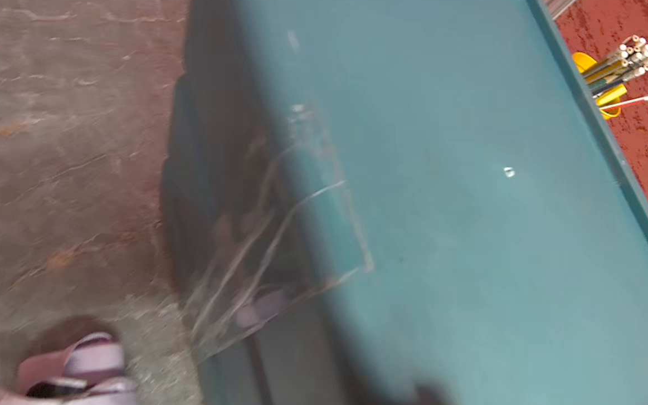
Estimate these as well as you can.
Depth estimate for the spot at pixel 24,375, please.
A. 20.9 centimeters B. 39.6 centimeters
A.
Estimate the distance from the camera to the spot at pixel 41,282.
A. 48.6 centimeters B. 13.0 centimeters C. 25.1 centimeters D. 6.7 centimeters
C.
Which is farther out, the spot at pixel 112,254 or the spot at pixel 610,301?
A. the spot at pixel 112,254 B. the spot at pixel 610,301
A.
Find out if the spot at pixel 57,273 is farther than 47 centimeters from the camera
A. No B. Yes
A.
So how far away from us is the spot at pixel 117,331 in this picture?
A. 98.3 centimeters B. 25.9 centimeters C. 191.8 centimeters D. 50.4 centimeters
B.
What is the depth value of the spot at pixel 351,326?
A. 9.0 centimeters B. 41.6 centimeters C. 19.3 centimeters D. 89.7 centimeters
A.
